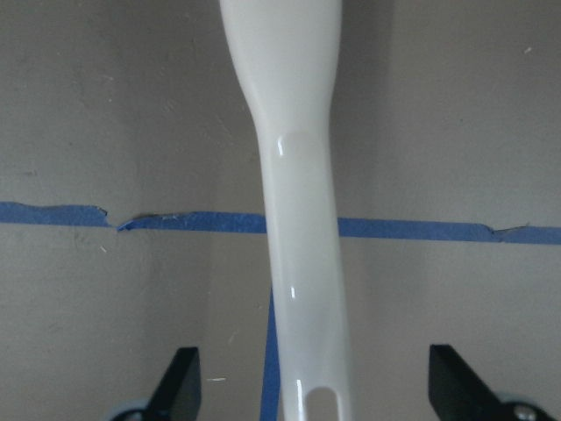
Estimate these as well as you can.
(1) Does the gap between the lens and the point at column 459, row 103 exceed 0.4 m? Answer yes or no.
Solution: No
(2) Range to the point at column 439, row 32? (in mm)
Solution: 179 mm
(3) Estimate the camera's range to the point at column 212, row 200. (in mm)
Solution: 191 mm
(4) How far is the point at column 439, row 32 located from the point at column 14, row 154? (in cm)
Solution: 19.4 cm
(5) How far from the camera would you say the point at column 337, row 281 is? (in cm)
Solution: 13.5 cm
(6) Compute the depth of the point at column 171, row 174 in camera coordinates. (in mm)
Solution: 185 mm
